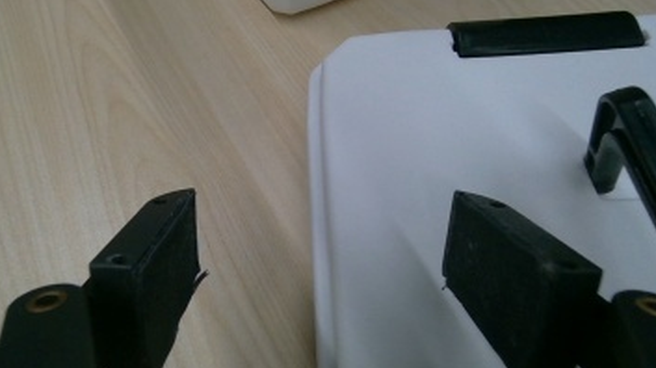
Q1. The black clip at (x=543, y=34) is fixed in place. Closer to the camera or farther from it: which way does the black handle at (x=630, y=138) have to go to reach it?
A1. Farther

Q2. In the image, does the black handle at (x=630, y=138) appear up or down from the black clip at (x=543, y=34)?
A2. Down

Q3. Camera stays still; the black handle at (x=630, y=138) moves. Right or left to be horizontally centred?
A3. Left

